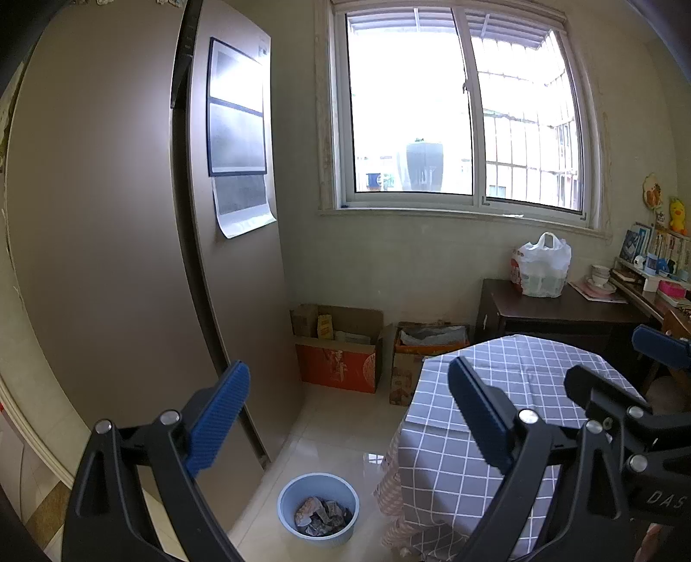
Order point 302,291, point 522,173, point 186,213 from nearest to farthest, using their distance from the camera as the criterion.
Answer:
point 186,213, point 522,173, point 302,291

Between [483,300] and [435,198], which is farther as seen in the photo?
[435,198]

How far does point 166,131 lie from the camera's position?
41.8 centimetres

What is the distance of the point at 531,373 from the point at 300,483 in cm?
74.4

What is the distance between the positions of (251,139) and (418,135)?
886 millimetres

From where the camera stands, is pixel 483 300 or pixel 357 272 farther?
pixel 357 272

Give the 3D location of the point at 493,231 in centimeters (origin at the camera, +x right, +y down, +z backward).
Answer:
(69.5, -27.7, -111.7)

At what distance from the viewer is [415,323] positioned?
55.87 inches

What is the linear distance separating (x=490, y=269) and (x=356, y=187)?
0.83 meters

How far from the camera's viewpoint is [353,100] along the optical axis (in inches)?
47.37

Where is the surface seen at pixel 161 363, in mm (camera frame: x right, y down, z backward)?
(-428, 170, -482)

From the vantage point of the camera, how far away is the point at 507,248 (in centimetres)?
112.4

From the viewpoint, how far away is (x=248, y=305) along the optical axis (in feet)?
2.73

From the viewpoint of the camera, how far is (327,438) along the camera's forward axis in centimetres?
112.2

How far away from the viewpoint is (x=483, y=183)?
1.15 metres

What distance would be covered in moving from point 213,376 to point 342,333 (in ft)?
3.12

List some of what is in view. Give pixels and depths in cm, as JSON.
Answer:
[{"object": "light blue bin", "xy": [318, 510], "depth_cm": 69.2}, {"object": "tall brown fridge", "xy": [130, 260], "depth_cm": 39.7}]

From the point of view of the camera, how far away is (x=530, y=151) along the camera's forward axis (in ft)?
3.36
